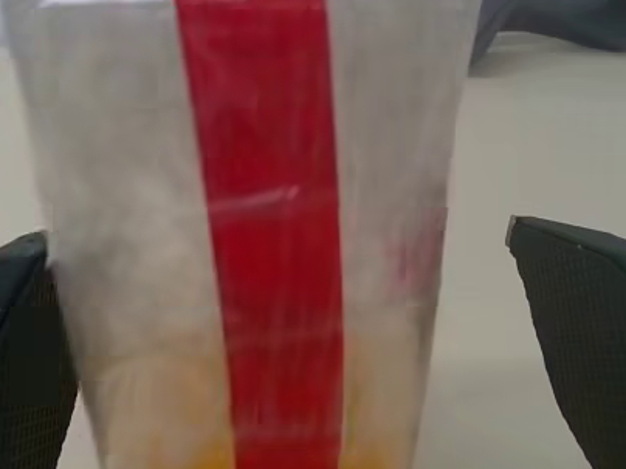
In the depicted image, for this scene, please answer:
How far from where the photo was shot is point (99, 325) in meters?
0.08

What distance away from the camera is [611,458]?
7.9cm

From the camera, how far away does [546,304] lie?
0.306 feet

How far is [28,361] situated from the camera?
0.223 ft

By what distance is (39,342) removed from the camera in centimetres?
7.0

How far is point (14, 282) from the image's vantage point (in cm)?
6.8

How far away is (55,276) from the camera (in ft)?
0.24

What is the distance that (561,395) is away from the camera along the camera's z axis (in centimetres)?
9.0

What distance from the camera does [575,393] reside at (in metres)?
0.09
